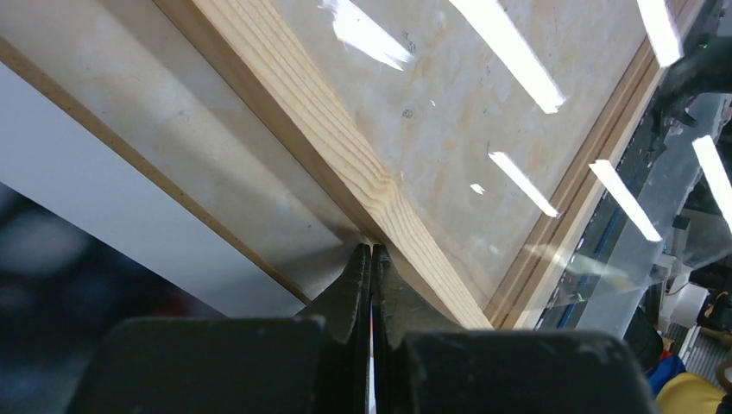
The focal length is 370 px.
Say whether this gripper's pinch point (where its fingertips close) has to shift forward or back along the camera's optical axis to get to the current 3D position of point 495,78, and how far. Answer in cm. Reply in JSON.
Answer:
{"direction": "forward", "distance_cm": 3.7}

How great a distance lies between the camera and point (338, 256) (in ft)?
0.475

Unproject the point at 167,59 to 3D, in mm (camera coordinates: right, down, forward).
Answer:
(-48, -35, 87)

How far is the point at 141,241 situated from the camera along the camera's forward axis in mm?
91

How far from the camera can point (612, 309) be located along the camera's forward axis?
571 mm

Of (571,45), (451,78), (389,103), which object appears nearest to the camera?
(389,103)

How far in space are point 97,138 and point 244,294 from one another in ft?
0.192

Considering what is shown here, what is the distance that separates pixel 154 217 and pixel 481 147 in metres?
0.156

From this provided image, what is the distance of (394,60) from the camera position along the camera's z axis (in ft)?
0.450

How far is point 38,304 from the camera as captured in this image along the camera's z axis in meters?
0.080

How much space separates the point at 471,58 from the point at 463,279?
124mm

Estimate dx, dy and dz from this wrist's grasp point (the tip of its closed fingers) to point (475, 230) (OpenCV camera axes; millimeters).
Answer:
(60, -6, 68)

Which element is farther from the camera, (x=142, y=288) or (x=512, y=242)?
(x=512, y=242)

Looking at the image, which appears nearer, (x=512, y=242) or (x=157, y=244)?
(x=157, y=244)

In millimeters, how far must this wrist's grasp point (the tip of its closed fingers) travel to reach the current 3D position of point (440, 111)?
70

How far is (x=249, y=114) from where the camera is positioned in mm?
105

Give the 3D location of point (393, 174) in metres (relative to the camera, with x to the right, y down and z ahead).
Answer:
(0.009, -0.013, 0.154)

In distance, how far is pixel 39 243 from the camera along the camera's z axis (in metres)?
0.077

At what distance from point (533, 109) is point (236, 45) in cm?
19.3

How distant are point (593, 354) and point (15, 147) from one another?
3.89 inches

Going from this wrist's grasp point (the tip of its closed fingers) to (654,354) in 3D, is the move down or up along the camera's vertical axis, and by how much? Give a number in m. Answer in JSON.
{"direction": "down", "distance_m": 0.348}

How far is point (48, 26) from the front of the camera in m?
0.072

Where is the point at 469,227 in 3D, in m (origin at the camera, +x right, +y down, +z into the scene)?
(0.055, 0.011, 0.212)

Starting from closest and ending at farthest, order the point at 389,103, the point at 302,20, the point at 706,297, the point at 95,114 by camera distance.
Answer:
the point at 95,114 → the point at 302,20 → the point at 389,103 → the point at 706,297

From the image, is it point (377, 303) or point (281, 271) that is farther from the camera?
point (281, 271)

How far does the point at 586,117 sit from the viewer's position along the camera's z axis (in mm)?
289

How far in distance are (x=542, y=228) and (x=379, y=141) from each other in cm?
19.6
